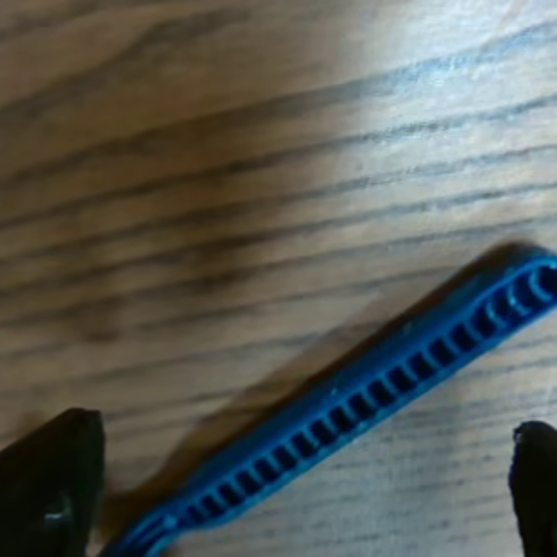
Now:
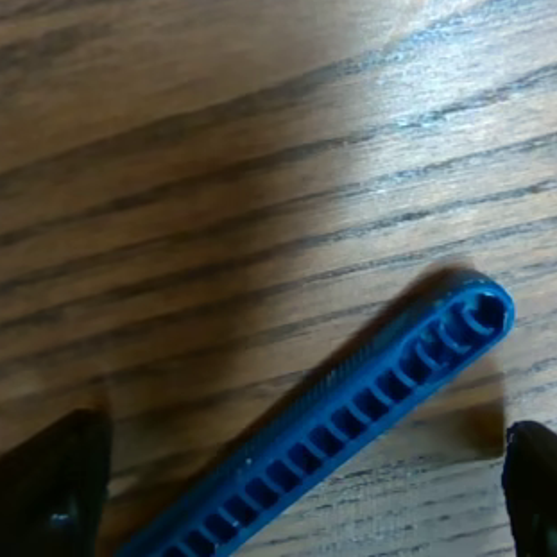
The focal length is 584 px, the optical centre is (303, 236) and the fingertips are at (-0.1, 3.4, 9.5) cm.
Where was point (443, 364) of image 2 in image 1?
[506, 323]
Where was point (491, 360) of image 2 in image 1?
[546, 324]
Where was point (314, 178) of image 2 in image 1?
[409, 156]
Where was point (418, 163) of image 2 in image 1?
[499, 150]
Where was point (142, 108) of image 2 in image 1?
[266, 85]
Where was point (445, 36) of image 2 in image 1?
[535, 42]
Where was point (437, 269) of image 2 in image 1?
[507, 243]
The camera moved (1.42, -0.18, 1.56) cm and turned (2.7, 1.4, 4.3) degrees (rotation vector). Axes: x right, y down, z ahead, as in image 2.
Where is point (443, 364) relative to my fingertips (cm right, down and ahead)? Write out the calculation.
Same point in image 1: (506, 323)
Lens distortion: small
With the camera's turn undone = (506, 323) rotated by (-2.7, -1.4, -4.3) degrees = (499, 335)
Disparity in x = 499 − 443 = 56 px
Pixels from centre = 499 − 303 = 196 px
Depth = (focal length × move right − pixels from centre × move ahead) ÷ disparity = (584 × 1.42 − 196 × 1.56) ÷ 56 = (829.28 − 305.76) ÷ 56 = 523.52 ÷ 56 = 9.3 cm
Right of the camera = (x − centre x) × depth ÷ focal length = (443 − 303) × 9.3 ÷ 584 = 2.2 cm
Down from the camera = (y − centre y) × depth ÷ focal length = (364 − 236) × 9.3 ÷ 584 = 2.0 cm
Offset = (right, down, depth) − fingertips = (2.2, 2.0, 9.3) − (-0.1, 3.4, 9.5) = (2.3, -1.4, -0.2) cm
Would the fingertips close on that exact spot? maybe
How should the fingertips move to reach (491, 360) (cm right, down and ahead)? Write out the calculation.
Same point in image 1: (546, 324)
Lens distortion: small
With the camera's turn undone = (546, 324) rotated by (-2.7, -1.4, -4.3) degrees = (538, 333)
Disparity in x = 538 − 491 = 47 px
Pixels from centre = 538 − 303 = 235 px
Depth = (focal length × move right − pixels from centre × move ahead) ÷ disparity = (584 × 1.42 − 235 × 1.56) ÷ 47 = (829.28 − 366.6) ÷ 47 = 462.68 ÷ 47 = 9.8 cm
Right of the camera = (x − centre x) × depth ÷ focal length = (491 − 303) × 9.8 ÷ 584 = 3.2 cm
Down from the camera = (y − centre y) × depth ÷ focal length = (360 − 236) × 9.8 ÷ 584 = 2.1 cm
Offset = (right, down, depth) − fingertips = (3.2, 2.1, 9.8) − (-0.1, 3.4, 9.5) = (3.3, -1.3, 0.3) cm
Would the fingertips close on that exact spot? maybe
